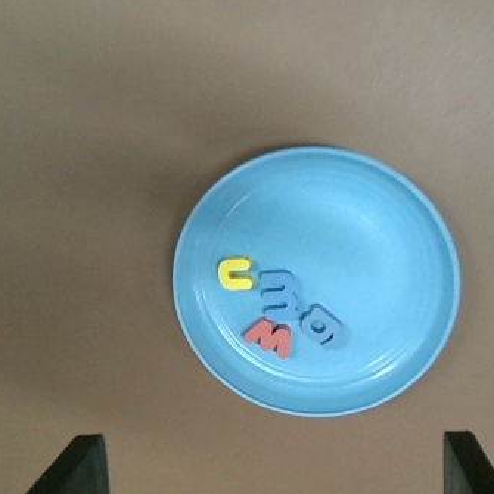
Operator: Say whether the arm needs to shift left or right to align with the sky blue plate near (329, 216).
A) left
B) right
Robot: B
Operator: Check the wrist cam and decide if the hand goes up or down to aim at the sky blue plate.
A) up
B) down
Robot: A
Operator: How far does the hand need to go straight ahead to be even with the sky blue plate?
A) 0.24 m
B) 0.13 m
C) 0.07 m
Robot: A
